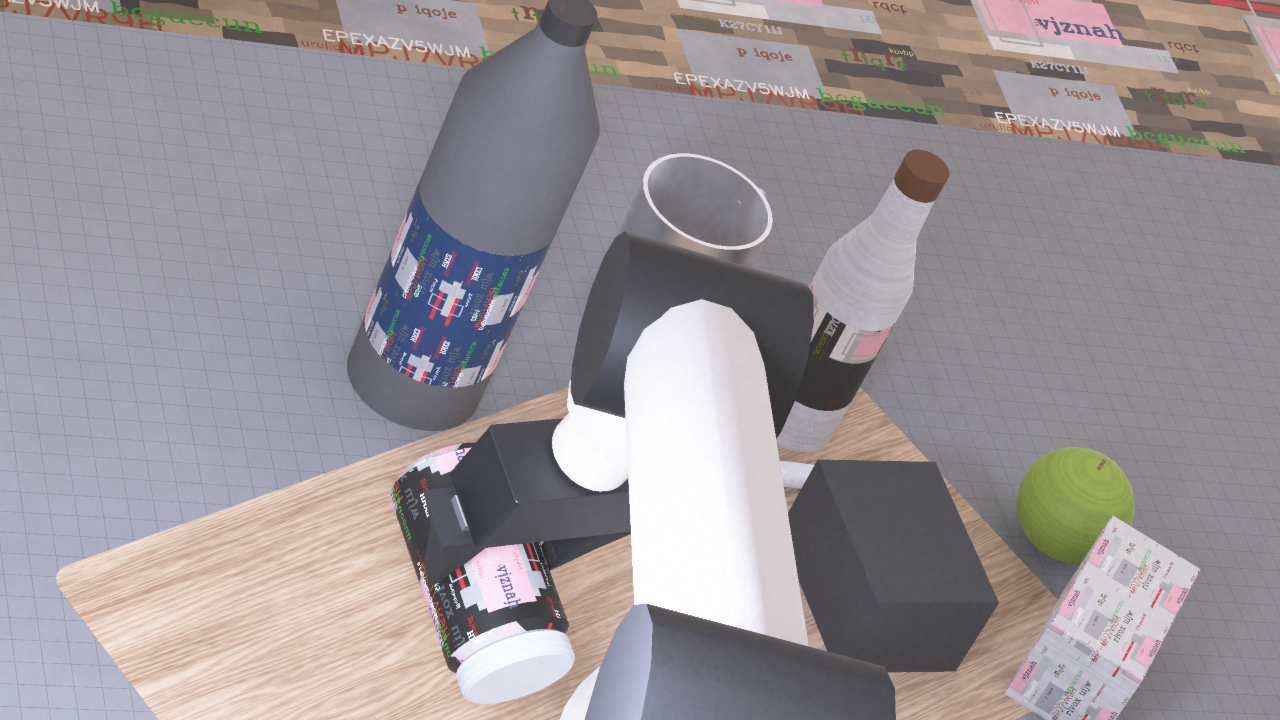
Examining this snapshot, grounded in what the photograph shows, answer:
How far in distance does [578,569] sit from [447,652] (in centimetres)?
27.3

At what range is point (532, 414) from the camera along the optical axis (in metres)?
2.110

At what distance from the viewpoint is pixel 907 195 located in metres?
2.044

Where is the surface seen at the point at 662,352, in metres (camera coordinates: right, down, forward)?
(0.010, -0.003, 1.522)

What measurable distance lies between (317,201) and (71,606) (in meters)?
0.414

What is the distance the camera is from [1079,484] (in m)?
2.142

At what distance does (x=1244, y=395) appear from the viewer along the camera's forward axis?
238.4 cm

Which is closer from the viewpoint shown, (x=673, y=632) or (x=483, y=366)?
(x=673, y=632)

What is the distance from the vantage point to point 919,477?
6.852 feet

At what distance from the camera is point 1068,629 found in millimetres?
2034

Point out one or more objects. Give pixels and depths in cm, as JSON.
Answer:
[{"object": "bottle", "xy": [861, 300], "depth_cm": 208.2}, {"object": "jar", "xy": [486, 599], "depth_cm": 175.0}]

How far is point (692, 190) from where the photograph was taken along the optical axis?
2195 mm

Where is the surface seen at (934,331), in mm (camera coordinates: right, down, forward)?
(206, -20, 2312)

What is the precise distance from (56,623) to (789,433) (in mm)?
534

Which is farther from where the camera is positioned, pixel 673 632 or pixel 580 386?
pixel 580 386

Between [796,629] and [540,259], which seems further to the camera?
[540,259]

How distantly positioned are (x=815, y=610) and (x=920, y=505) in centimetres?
9.3

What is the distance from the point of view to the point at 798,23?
3.600m
